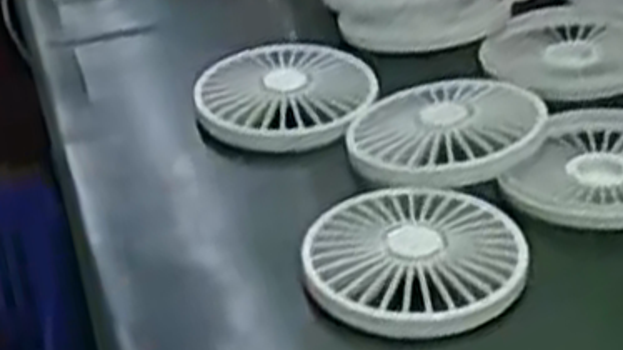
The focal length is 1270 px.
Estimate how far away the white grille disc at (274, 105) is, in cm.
62.7
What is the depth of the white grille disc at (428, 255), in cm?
51.4
